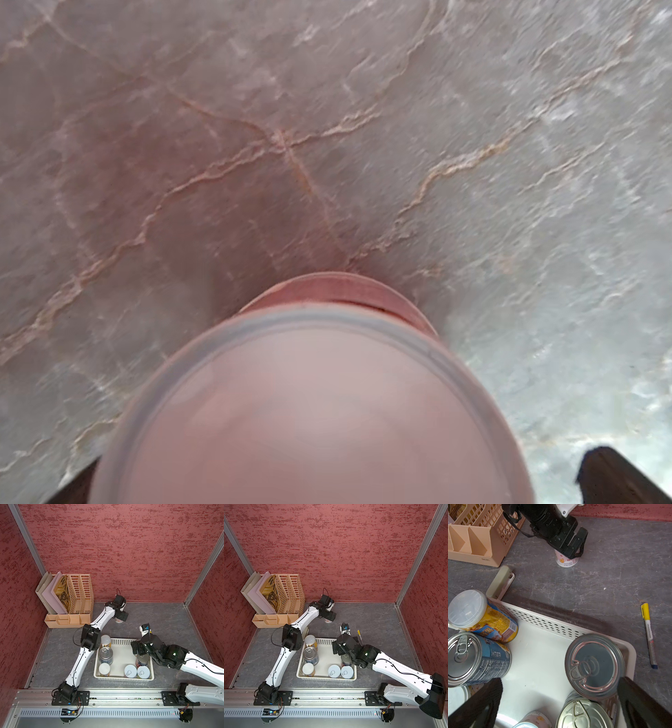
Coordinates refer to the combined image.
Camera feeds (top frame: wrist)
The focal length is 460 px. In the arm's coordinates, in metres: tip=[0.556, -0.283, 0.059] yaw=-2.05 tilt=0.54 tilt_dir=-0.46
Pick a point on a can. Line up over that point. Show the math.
Can: at (308, 466)
Spot straight below the gripper: (356, 472)
Error right in the picture ≈ -0.008 m
Error up in the picture ≈ 0.009 m
Picture right, in the arm's axes = (cos(yaw), sin(yaw)) = (cos(-2.05), sin(-2.05)) = (-0.461, -0.887)
Picture up, in the arm's axes = (-sin(yaw), cos(yaw)) = (0.887, -0.461)
Move = error right × picture right + error up × picture up = -0.008 × (-0.461, -0.887) + 0.009 × (0.887, -0.461) = (0.012, 0.003) m
Goal = tip + move = (0.556, -0.283) + (0.012, 0.003) = (0.568, -0.280) m
Length of the move = √(0.012² + 0.003²) = 0.012 m
Already lined up (within 0.02 m)? 0.012 < 0.02, so yes
